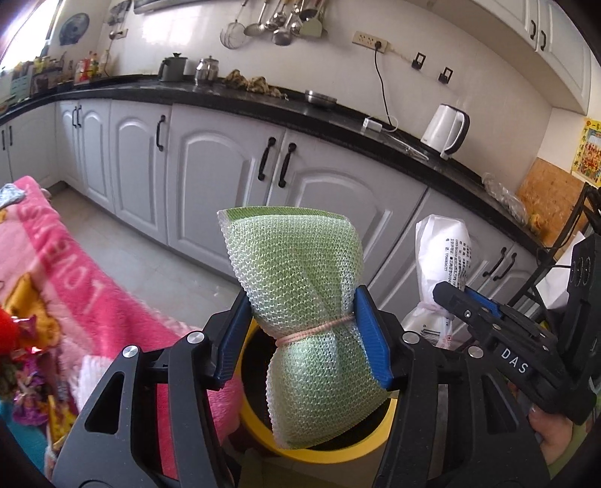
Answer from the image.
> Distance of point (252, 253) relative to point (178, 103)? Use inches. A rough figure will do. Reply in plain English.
The direct distance between point (178, 103) and point (252, 253) works out to 27 in.
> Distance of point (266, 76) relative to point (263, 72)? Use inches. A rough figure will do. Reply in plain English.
The direct distance between point (263, 72) and point (266, 76) works out to 1 in.
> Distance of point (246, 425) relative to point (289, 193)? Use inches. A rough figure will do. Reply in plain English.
The direct distance between point (289, 193) and point (246, 425) works out to 22 in.
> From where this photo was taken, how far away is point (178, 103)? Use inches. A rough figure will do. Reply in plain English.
The range from the camera to point (178, 103) is 21 in.
